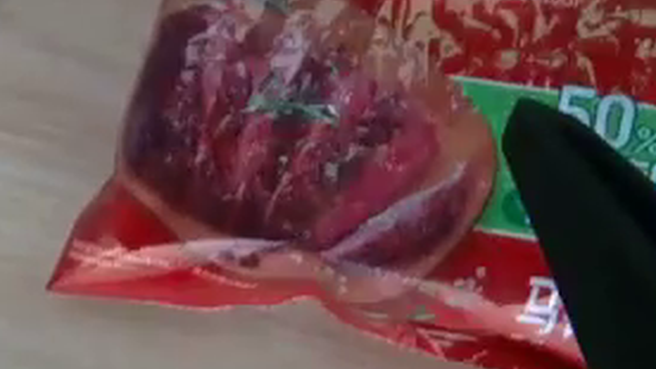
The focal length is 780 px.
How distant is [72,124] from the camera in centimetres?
23.1

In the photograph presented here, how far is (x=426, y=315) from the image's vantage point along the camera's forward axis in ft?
0.630

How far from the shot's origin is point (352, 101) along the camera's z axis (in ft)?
0.623

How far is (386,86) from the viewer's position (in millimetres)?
191

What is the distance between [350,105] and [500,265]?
5.0 cm

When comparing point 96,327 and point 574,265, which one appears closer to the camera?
point 574,265

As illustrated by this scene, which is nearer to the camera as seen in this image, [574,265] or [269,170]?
[574,265]

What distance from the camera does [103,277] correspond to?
19.2 centimetres

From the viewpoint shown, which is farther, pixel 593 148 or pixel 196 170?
pixel 196 170

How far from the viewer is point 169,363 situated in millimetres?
227

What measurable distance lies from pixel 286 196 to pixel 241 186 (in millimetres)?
11

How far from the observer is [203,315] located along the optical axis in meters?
0.231

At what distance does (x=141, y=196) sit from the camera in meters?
0.188

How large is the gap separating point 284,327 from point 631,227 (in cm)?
14.5

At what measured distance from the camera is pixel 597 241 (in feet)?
0.354

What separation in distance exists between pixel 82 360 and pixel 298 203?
0.088m

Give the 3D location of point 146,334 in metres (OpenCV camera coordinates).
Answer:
(-0.054, 0.045, 0.227)

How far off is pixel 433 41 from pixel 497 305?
0.063 metres

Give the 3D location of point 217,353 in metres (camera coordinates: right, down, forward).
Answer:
(-0.033, 0.050, 0.230)

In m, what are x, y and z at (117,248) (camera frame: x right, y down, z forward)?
(-0.052, 0.016, 0.188)
